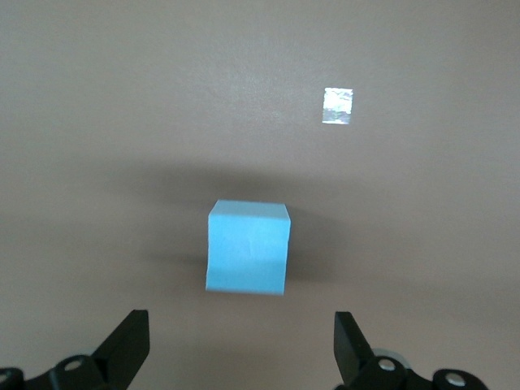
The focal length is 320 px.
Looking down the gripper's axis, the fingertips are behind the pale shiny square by 5 inches.
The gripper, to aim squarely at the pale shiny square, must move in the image up.
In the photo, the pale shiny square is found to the right of the gripper.
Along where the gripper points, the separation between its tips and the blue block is 3 inches.
